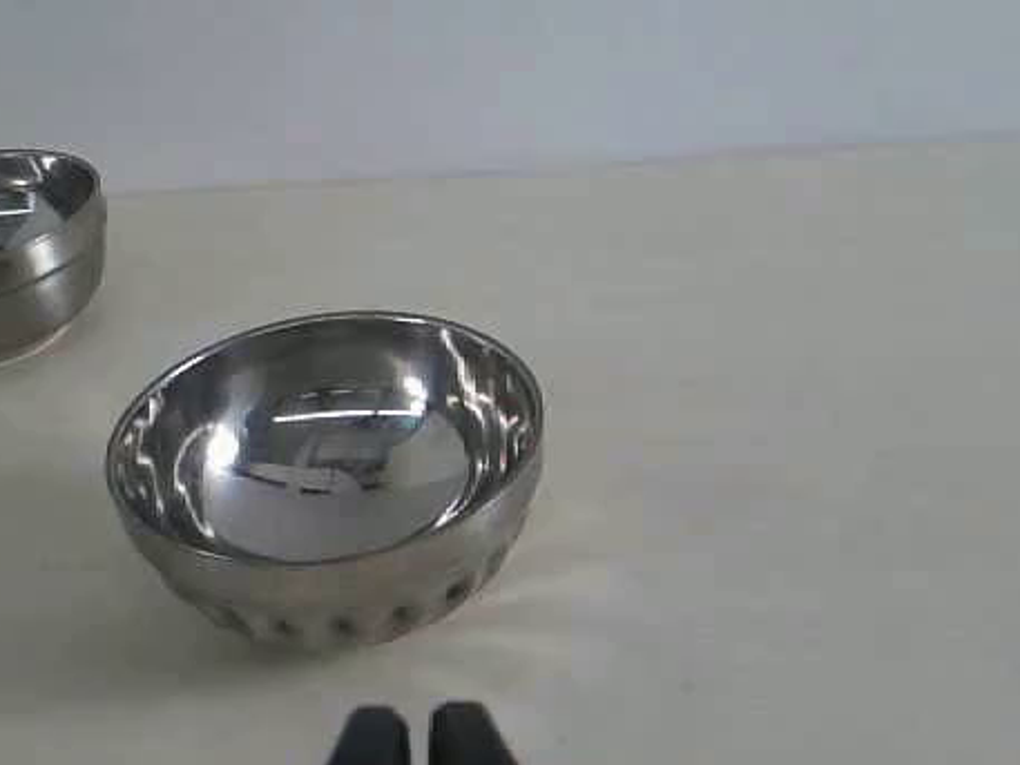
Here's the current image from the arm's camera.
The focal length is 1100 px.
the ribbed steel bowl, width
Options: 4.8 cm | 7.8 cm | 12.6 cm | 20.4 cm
12.6 cm
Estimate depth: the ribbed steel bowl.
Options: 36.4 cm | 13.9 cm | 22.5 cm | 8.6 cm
36.4 cm
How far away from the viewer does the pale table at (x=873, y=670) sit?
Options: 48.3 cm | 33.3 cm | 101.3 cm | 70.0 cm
33.3 cm
